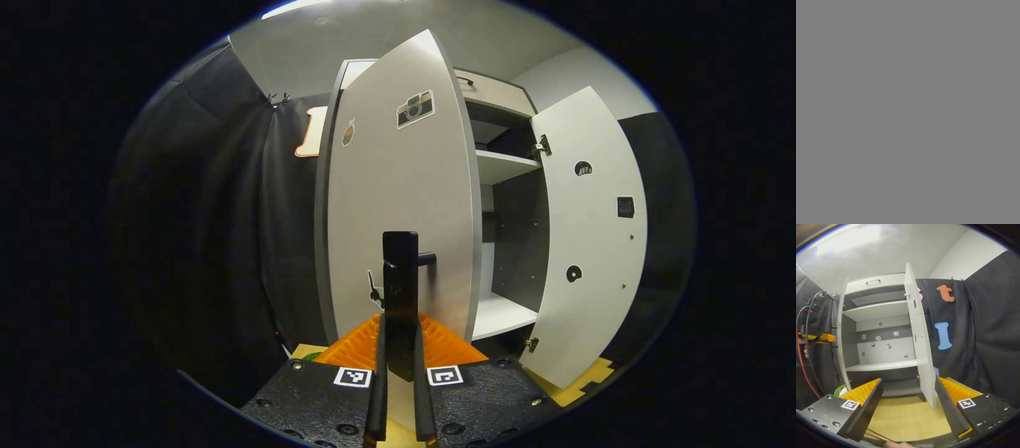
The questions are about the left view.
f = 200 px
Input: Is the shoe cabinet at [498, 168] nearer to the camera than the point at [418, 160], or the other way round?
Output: point at [418, 160]
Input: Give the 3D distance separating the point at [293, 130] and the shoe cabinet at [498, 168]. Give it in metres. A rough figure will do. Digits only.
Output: 0.81
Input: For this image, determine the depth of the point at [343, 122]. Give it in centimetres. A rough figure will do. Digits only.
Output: 27
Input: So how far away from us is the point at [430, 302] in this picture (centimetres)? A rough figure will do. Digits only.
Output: 14
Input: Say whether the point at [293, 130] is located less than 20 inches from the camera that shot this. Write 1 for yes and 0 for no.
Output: 0
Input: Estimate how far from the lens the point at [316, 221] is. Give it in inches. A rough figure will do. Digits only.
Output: 11
